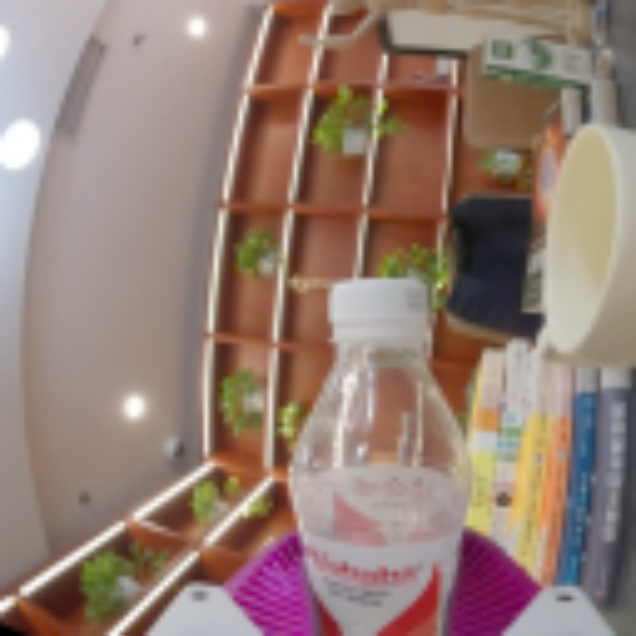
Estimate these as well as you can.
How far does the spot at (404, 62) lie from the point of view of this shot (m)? About 2.341 m.
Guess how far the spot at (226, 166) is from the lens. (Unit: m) 2.551 m.
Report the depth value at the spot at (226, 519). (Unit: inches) Depth: 80.0 in.
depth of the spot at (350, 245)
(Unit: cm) Estimated at 251.2 cm.
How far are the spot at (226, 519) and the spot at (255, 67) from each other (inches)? roughly 106.7 in
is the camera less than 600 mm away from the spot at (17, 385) no
